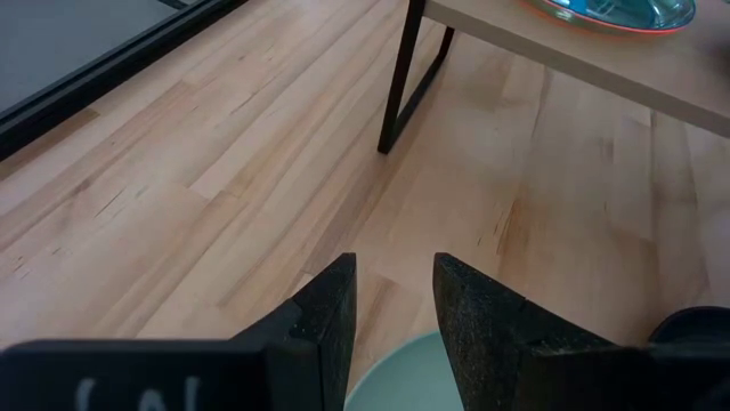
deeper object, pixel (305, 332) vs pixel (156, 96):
Pixel (156, 96)
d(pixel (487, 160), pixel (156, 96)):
33 centimetres
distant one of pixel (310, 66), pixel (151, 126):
Pixel (310, 66)
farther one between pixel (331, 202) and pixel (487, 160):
Pixel (487, 160)
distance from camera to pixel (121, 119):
33 centimetres
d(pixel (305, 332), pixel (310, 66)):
40 centimetres
